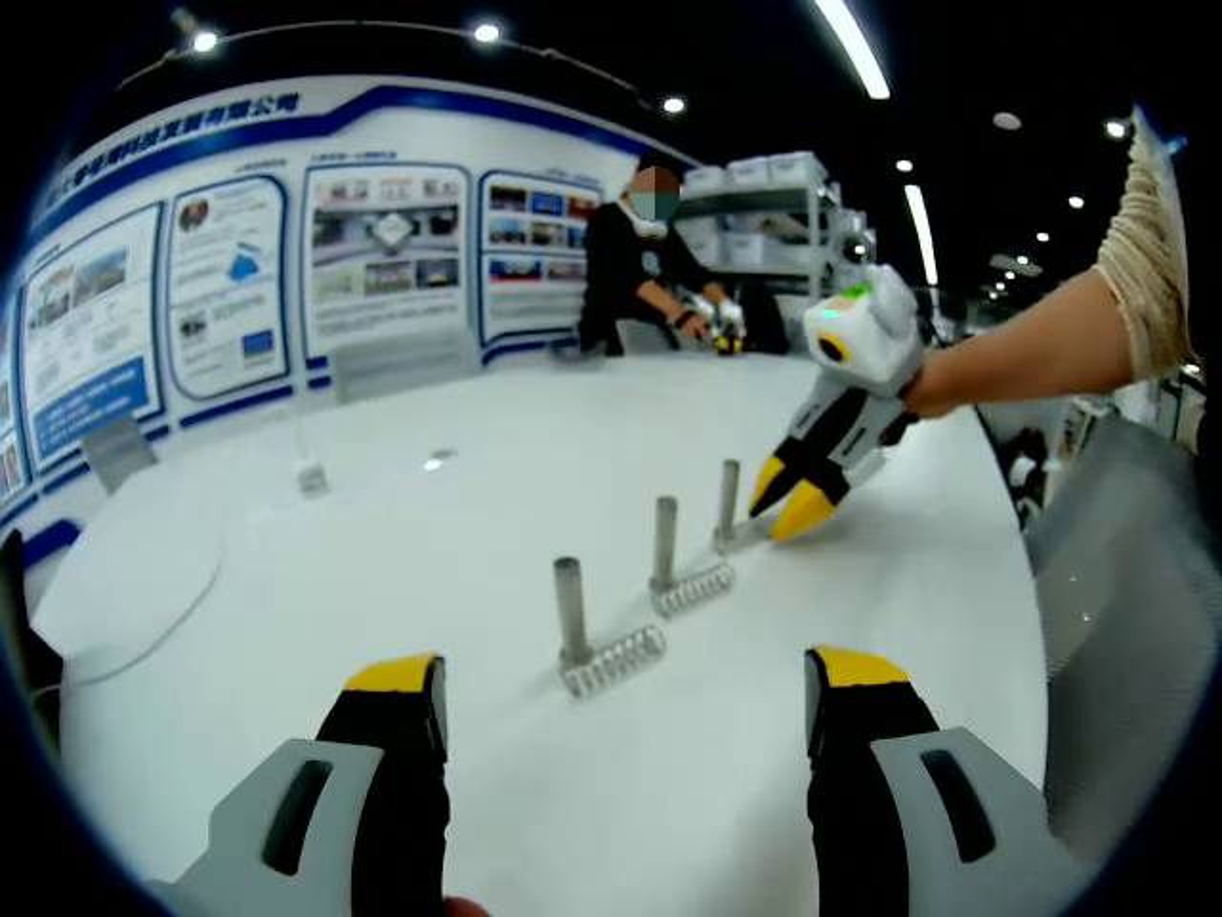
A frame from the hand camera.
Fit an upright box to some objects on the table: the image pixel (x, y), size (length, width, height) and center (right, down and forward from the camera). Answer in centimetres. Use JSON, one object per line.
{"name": "metal rod", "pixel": [575, 650], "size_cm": [1.2, 0.7, 5.9], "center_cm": [-1.7, 7.3, 17.3]}

